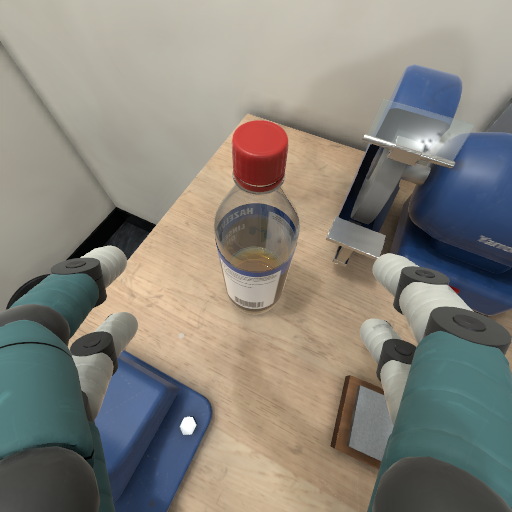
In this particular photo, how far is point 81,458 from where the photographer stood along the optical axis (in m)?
0.043

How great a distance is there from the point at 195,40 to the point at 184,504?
0.697 metres

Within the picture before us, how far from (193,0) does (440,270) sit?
1.881 feet

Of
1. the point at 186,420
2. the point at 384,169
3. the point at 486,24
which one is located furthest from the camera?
the point at 486,24

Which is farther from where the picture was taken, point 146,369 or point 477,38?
point 477,38

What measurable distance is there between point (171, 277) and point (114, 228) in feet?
4.093

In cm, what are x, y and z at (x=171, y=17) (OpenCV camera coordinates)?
(-15.5, -43.7, 48.4)

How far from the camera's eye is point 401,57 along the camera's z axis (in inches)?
15.13

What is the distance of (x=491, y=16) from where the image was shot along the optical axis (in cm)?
31.6

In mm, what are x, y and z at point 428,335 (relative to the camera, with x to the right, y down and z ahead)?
(47, 21, 71)

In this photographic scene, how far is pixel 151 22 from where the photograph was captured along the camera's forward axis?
0.509 m

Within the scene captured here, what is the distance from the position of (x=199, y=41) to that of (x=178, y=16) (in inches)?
1.92

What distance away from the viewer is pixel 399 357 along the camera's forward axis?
4.39 inches

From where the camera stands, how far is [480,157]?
0.821 feet

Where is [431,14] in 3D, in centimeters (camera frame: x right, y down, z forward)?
(22.4, -30.8, 33.7)

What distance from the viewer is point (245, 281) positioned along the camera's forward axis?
0.821ft

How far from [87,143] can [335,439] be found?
1186 mm

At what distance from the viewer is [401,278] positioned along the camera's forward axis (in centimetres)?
10.4

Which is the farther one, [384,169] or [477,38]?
[477,38]

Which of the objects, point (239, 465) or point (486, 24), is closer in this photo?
point (239, 465)

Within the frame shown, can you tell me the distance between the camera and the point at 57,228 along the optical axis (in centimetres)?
113.7

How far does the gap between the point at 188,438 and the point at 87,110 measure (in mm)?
965

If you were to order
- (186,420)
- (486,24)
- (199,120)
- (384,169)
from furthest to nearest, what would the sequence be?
(199,120), (486,24), (186,420), (384,169)
